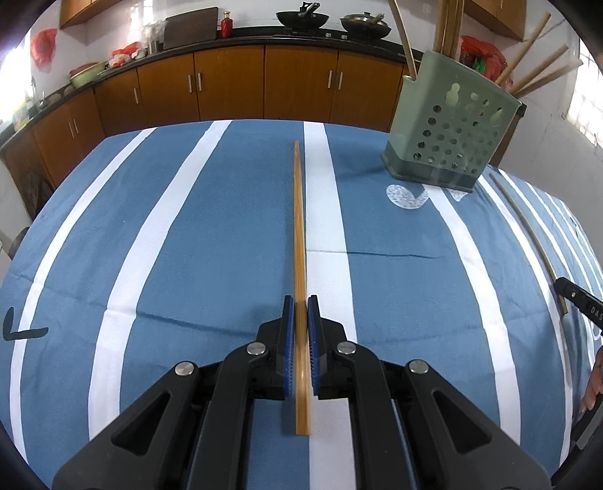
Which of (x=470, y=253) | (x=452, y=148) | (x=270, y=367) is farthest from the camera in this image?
(x=452, y=148)

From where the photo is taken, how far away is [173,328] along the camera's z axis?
0.371ft

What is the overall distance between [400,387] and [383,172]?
0.725 ft

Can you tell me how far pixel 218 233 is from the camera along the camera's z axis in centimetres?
16.0

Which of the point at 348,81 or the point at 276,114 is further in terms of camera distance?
the point at 276,114

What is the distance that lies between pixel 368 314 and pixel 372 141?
0.240m

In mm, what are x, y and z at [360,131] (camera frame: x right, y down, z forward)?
(86, -162, 297)

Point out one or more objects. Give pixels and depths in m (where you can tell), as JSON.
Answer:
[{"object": "table", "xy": [188, 225], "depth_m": 0.163}, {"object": "green perforated utensil holder", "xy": [450, 124], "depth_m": 0.172}, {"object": "brown chopstick", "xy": [299, 225], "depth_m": 0.162}, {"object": "thin stick", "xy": [528, 230]}]

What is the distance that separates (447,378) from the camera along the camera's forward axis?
103 millimetres

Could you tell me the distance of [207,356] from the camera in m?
0.106

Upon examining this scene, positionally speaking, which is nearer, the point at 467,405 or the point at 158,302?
the point at 467,405

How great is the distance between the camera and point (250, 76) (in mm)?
970

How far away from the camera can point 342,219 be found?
0.179 meters

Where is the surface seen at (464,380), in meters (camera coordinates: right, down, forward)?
(0.104, 0.086, 0.101)

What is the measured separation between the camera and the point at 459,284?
148 mm

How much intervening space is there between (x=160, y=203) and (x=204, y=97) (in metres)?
1.226

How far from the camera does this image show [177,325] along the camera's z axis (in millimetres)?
115
